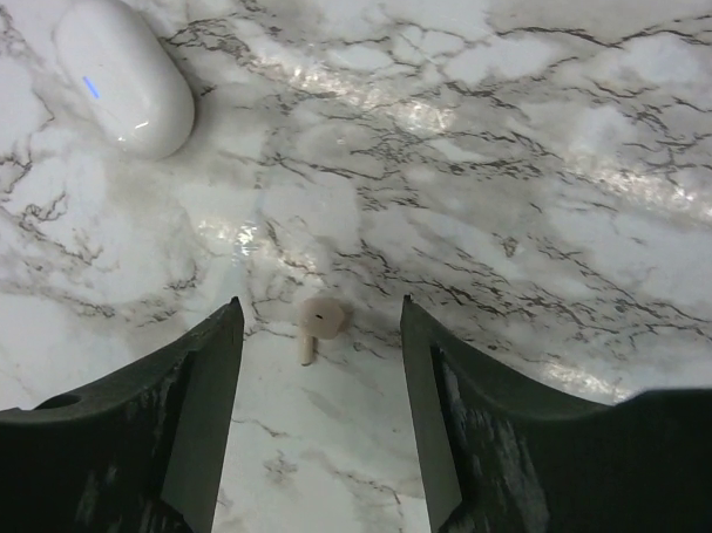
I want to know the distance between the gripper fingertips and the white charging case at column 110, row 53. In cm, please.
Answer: 12 cm
